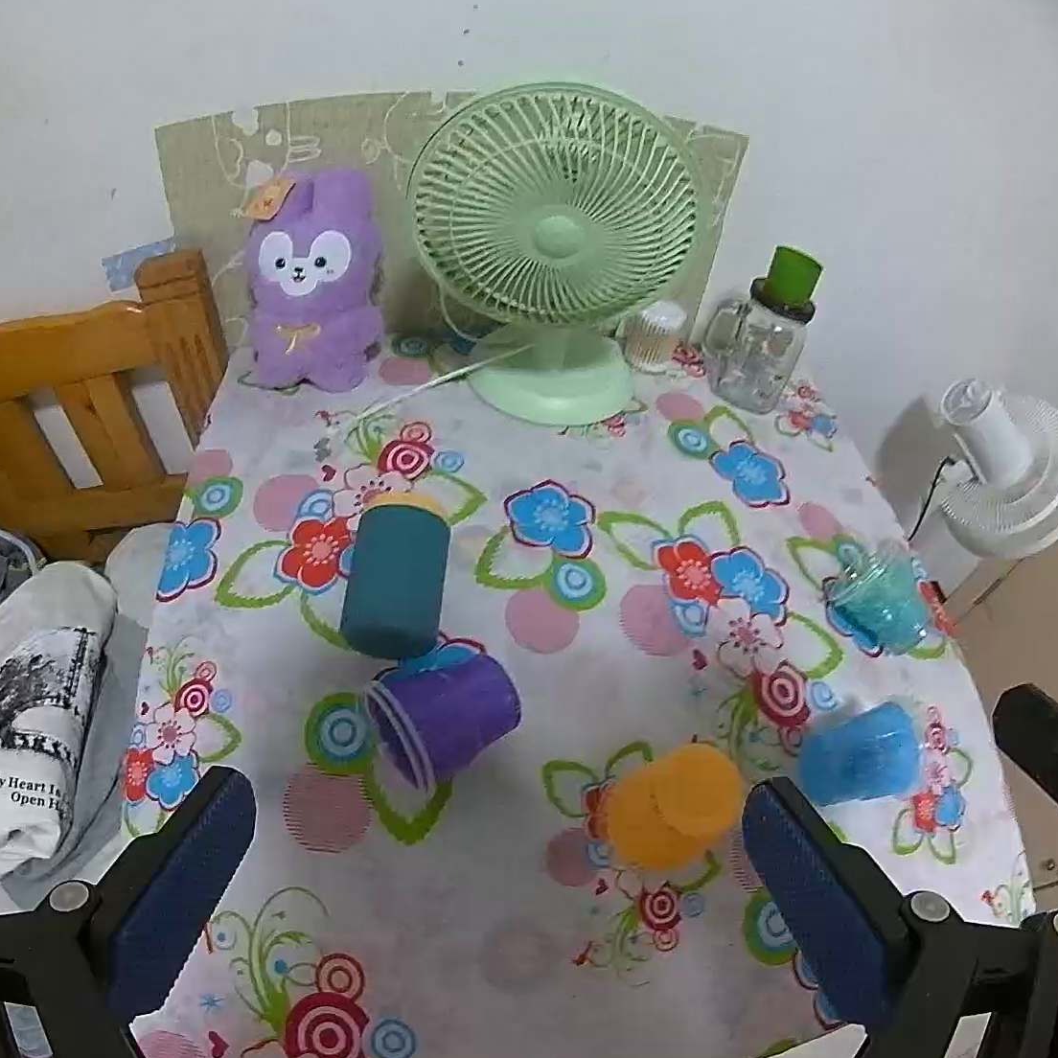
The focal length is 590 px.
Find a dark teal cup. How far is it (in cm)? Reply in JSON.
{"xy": [394, 587], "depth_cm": 37.8}
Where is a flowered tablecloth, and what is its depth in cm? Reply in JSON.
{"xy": [586, 971], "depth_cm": 30.1}
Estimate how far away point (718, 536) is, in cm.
49.0
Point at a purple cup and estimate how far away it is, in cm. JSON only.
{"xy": [447, 717], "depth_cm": 32.0}
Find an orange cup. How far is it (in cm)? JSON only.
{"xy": [672, 803], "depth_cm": 28.1}
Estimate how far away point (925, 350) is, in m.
0.676
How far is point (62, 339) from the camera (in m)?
0.485
